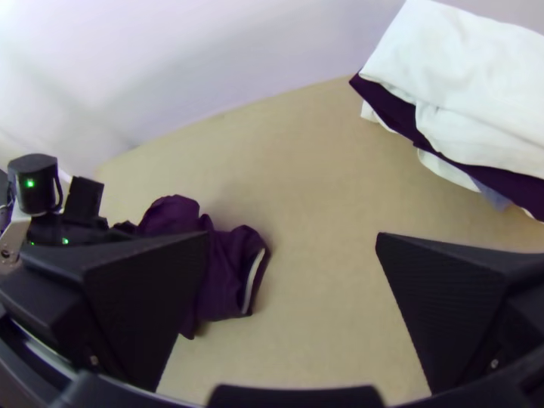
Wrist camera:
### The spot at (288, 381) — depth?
roughly 281 mm

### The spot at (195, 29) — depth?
roughly 422 mm

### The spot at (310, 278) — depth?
roughly 324 mm

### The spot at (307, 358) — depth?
roughly 285 mm

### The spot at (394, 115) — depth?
roughly 274 mm

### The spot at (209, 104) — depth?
roughly 624 mm

